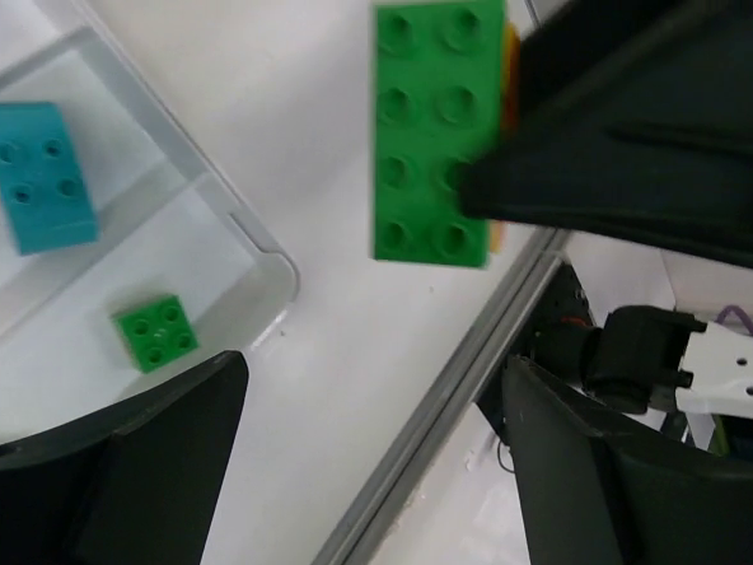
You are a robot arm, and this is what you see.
I want to know the distance between the gripper fingertips and the cyan lego seen at (24,136).
1: 5.1 centimeters 2: 17.5 centimeters 3: 7.7 centimeters 4: 11.6 centimeters
2: 17.5 centimeters
Does the green lego seen at (436,101) appear on the right-hand side relative to the gripper?
1: Yes 2: No
1: Yes
What's the forward offset of the green lego seen at (436,101) from the fingertips along the tool axis?
1: 4.9 centimeters 2: 1.5 centimeters 3: 3.3 centimeters 4: 2.2 centimeters
3: 3.3 centimeters
